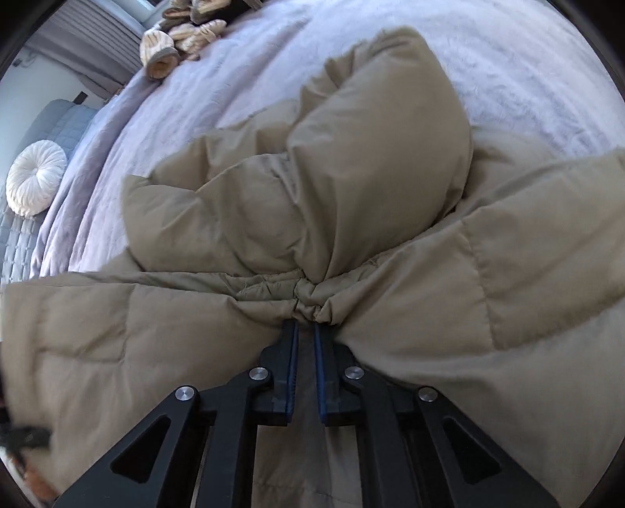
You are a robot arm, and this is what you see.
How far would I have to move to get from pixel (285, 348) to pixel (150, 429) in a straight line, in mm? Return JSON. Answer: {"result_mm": 60}
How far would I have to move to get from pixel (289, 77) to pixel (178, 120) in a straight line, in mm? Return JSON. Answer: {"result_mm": 194}
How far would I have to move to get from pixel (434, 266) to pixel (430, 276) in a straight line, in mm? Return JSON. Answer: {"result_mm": 4}
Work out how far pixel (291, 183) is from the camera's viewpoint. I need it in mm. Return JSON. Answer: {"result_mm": 112}
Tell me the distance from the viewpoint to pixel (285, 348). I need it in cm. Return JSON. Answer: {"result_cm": 9.0}
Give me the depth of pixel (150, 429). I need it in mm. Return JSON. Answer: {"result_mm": 47}
